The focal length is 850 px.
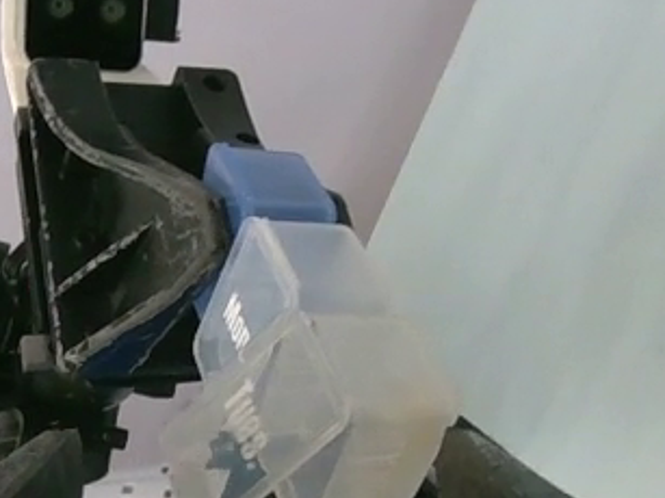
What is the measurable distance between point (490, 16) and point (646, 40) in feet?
0.641

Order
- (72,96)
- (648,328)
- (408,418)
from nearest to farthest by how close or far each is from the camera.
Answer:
(408,418)
(72,96)
(648,328)

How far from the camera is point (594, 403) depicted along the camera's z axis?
0.479 m

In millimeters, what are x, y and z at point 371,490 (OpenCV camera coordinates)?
(7, 42, 143)

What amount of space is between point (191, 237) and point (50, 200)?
0.083 meters

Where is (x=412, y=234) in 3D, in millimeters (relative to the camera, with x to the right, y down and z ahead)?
(65, -10, 713)

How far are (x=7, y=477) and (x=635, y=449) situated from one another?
15.62 inches

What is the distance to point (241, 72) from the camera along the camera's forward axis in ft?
2.477

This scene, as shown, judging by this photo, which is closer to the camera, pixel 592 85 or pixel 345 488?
pixel 345 488

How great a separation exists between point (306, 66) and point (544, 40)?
21.7cm

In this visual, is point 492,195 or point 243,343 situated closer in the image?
point 243,343

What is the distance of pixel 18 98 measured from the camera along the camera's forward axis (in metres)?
0.276

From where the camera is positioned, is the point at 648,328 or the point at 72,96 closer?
the point at 72,96

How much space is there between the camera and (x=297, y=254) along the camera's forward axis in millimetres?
159

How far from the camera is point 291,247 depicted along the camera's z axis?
6.29 inches

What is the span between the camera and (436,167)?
71.9 cm

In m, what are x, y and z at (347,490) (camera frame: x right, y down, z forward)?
(0.003, 0.041, 0.141)

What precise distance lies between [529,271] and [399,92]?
11.67 inches

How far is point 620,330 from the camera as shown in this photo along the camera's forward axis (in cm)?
48.4

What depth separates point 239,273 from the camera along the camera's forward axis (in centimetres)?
16.6

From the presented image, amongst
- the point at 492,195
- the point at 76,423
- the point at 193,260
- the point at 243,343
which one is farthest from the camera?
the point at 492,195

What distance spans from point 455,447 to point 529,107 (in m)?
0.531

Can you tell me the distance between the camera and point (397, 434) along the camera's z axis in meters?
0.138
